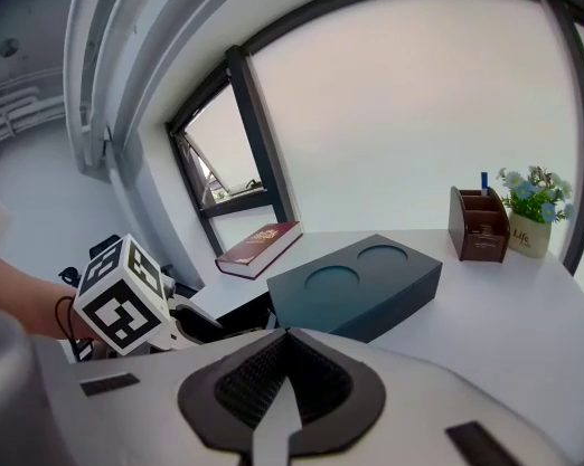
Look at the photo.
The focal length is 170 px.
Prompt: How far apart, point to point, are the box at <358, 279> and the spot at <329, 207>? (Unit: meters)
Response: approximately 0.712 m

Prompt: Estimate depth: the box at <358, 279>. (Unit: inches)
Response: approximately 8.8 in

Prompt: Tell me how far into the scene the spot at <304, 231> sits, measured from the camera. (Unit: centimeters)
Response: approximately 104.8 cm

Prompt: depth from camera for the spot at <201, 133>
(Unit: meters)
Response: approximately 1.175 m

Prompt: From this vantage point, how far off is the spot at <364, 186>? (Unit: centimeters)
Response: approximately 75.8 cm

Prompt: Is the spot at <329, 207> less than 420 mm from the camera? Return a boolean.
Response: false

